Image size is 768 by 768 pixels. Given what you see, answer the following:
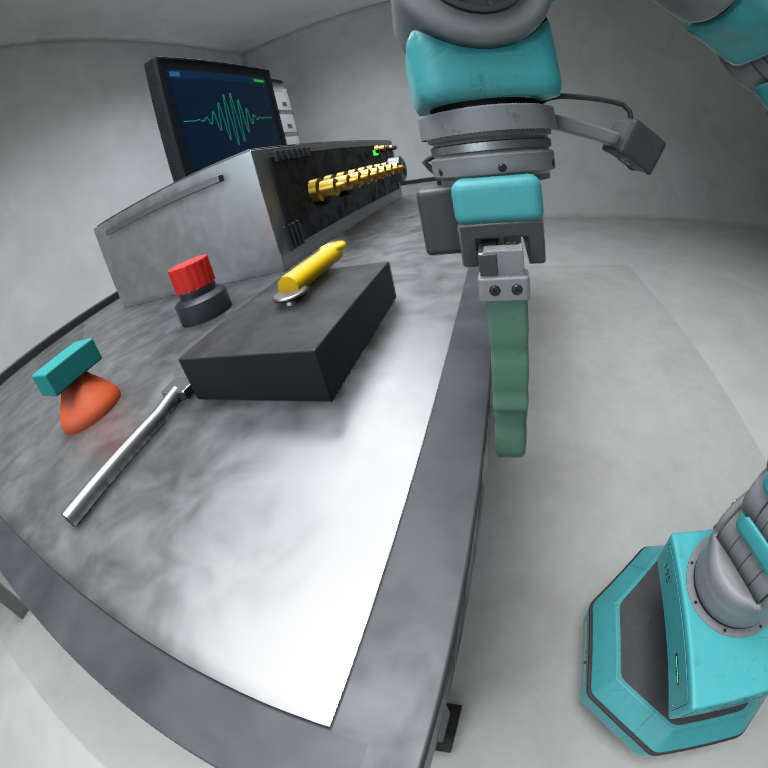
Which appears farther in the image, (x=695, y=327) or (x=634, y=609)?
(x=695, y=327)

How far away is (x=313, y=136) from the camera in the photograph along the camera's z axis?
4.062 metres

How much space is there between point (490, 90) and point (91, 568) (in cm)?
36.6

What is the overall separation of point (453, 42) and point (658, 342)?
1.855 metres

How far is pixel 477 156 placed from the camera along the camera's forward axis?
145 mm

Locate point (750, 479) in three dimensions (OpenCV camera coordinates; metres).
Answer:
(1.138, 0.296, 0.780)

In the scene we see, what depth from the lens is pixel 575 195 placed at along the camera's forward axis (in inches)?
144.83

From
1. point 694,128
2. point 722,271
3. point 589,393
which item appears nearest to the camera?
point 589,393

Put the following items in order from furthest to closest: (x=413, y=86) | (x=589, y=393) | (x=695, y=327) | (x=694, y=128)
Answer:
1. (x=694, y=128)
2. (x=695, y=327)
3. (x=589, y=393)
4. (x=413, y=86)

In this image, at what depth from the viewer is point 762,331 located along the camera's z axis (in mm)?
1344

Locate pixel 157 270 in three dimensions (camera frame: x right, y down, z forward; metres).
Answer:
(-0.573, -0.287, 0.827)

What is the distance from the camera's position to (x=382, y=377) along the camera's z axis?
0.330 metres

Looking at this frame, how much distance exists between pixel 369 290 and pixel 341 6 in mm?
4803

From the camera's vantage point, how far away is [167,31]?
2.164m

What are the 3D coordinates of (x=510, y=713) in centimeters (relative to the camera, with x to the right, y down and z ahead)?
(25.5, 66.3, 54.3)

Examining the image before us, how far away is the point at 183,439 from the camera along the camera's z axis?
311mm

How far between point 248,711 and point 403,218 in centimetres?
108.9

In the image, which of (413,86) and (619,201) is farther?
(619,201)

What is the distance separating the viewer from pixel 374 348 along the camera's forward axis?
37.8cm

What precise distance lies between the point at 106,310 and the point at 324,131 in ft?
13.523

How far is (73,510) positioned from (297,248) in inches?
26.91

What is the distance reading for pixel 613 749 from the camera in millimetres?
403

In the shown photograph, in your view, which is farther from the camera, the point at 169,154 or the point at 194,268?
the point at 169,154
